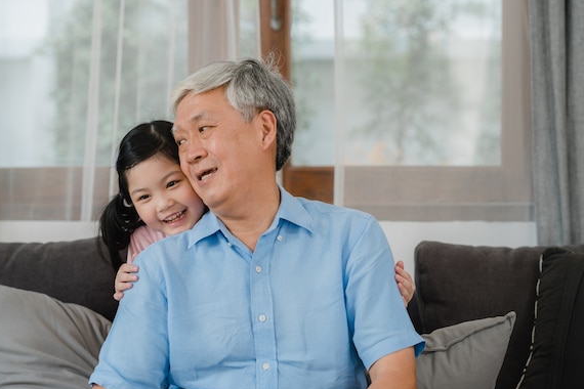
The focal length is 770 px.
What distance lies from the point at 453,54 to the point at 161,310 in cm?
152

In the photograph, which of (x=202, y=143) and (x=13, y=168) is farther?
(x=13, y=168)

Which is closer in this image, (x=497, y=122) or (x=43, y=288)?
(x=43, y=288)

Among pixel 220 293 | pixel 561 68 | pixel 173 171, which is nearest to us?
pixel 220 293

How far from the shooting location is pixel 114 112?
2.67 meters

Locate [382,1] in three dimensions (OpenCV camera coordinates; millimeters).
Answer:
(310, -661, 2658)

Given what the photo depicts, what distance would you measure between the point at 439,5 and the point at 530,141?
56cm

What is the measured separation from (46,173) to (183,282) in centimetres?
128

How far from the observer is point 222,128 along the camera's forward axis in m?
1.64

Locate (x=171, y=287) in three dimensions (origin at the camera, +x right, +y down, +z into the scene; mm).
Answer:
(-252, 194, 1619)

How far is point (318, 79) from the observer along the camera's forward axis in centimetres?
278

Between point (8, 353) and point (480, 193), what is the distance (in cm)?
158

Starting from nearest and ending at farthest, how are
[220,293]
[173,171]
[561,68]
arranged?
1. [220,293]
2. [173,171]
3. [561,68]

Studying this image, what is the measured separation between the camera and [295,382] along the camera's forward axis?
1600 mm

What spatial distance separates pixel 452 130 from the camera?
267cm

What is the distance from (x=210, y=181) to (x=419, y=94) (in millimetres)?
1257

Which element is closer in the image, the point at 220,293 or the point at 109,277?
the point at 220,293

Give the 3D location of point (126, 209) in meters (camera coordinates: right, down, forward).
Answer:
(-0.46, 0.04, 2.16)

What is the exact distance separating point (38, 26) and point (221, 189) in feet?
4.79

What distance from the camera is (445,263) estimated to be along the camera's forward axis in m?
2.26

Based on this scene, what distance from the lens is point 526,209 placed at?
2632 millimetres

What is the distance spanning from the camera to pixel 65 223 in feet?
8.80

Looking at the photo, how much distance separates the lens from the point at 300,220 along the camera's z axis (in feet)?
5.54
